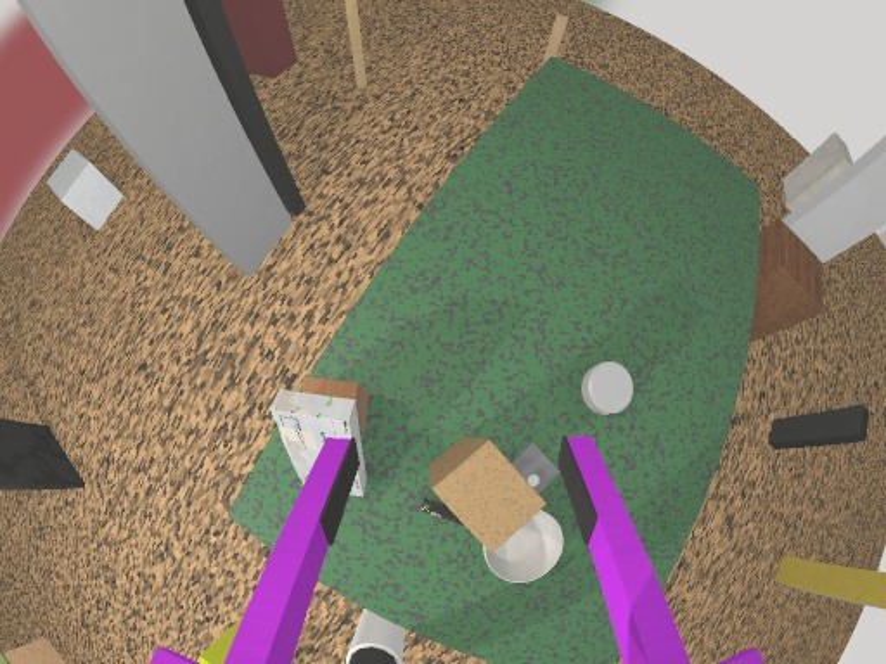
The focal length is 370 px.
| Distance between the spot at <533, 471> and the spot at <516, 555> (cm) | 14.0 |
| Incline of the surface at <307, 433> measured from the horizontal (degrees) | 55 |
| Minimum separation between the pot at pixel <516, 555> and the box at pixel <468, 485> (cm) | 3.8 |
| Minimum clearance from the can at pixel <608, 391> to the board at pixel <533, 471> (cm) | 10.7 |
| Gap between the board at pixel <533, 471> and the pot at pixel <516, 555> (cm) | 1.3 |
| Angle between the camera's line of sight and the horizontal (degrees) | 74 |
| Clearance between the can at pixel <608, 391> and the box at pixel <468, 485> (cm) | 18.5 |
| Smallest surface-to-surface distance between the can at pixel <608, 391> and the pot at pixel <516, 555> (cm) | 17.9 |
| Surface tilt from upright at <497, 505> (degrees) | 90 |
